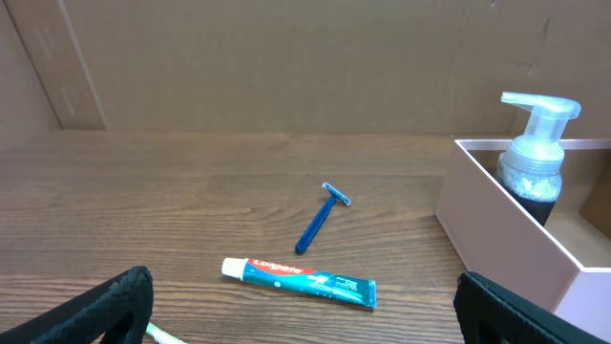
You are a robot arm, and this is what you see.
- If the picture were mirrored top-to-bottom, would the razor at column 320, row 222 then sit nearer the bottom edge than the tube at column 298, row 281?
= yes
- In top-left-origin pixel coordinates, is the y of the razor at column 320, row 222 minus the y of the tube at column 298, row 281 positive or negative?
= negative
